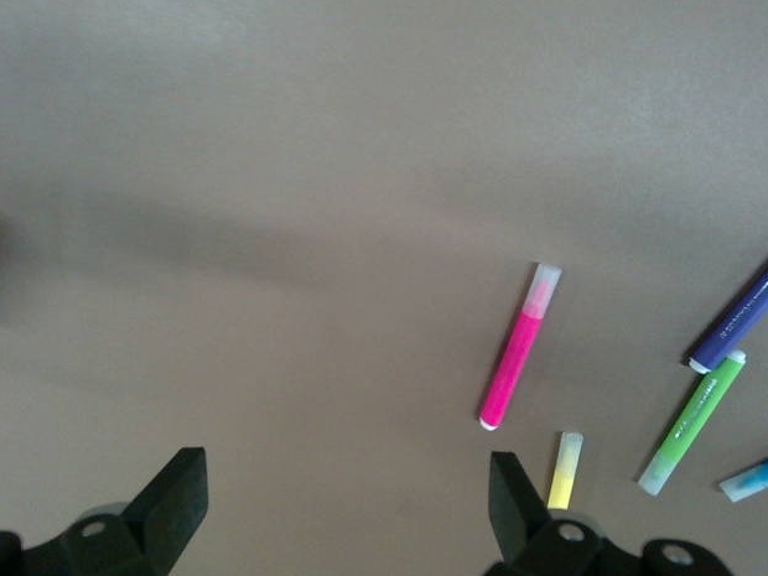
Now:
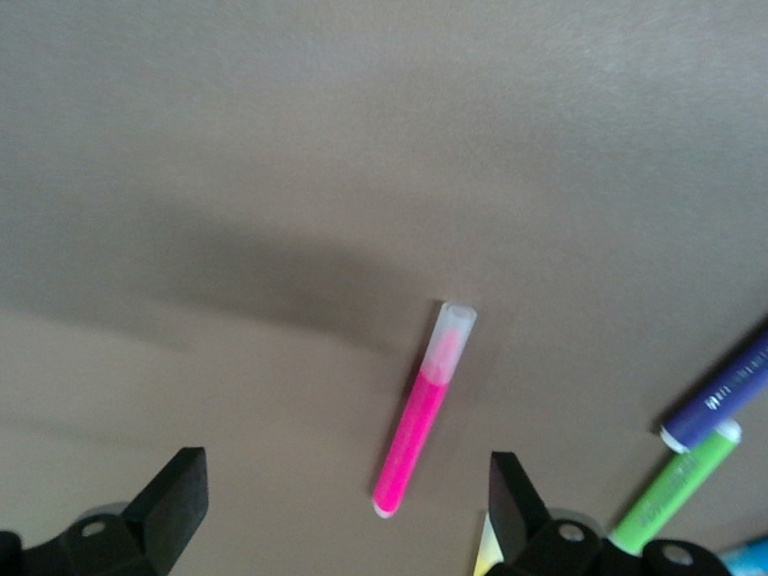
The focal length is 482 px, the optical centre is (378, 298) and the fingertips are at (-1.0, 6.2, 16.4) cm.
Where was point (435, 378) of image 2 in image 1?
[533, 314]
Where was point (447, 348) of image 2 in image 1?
[542, 293]
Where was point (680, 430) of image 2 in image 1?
[703, 357]
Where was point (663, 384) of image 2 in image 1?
[689, 325]
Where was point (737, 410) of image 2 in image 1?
[742, 342]
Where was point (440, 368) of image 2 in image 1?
[537, 307]
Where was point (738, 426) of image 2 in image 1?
[744, 354]
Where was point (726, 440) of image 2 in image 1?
[736, 363]
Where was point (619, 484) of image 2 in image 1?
[662, 406]
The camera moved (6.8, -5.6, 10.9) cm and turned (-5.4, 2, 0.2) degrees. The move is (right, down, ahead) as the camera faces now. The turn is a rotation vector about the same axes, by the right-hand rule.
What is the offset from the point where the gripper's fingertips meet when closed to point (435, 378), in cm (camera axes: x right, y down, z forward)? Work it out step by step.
Same point in image 1: (533, 314)
Lens distortion: small
Without the rotation = (533, 314) rotated by (5.4, -2, -0.2) degrees = (515, 268)
Shift in y = 268 − 378 = -110 px
Pixels from centre = 268 − 298 = -30 px
Depth = (focal length × move down − pixels from centre × move ahead) / shift = (482 × (-5.6) − (-30) × 10.9) / (-110) = (-2699.2 − (-327)) / (-110) = -2372.2 / (-110) = 21.6 cm
Right of the camera = (x − centre x) × depth / focal length = (435 − 378) × 21.6 / 482 = 2.6 cm
Down from the camera = (y − centre y) × depth / focal length = (378 − 298) × 21.6 / 482 = 3.6 cm
Offset = (right, down, depth) − fingertips = (2.6, 3.6, 21.6) − (-1.0, 6.2, 16.4) = (3.6, -2.6, 5.2) cm
Between the fingers? no
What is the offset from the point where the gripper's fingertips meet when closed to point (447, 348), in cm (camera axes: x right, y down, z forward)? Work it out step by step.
Same point in image 1: (542, 293)
Lens distortion: small
Without the rotation = (542, 293) rotated by (5.4, -2, -0.2) degrees = (524, 247)
Shift in y = 247 − 348 = -101 px
Pixels from centre = 247 − 298 = -51 px
Depth = (focal length × move down − pixels from centre × move ahead) / shift = (482 × (-5.6) − (-51) × 10.9) / (-101) = (-2699.2 − (-555.9)) / (-101) = -2143.3 / (-101) = 21.2 cm
Right of the camera = (x − centre x) × depth / focal length = (447 − 378) × 21.2 / 482 = 3.0 cm
Down from the camera = (y − centre y) × depth / focal length = (348 − 298) × 21.2 / 482 = 2.2 cm
Offset = (right, down, depth) − fingertips = (3.0, 2.2, 21.2) − (-1.0, 6.2, 16.4) = (4.0, -4.0, 4.8) cm
Between the fingers? no
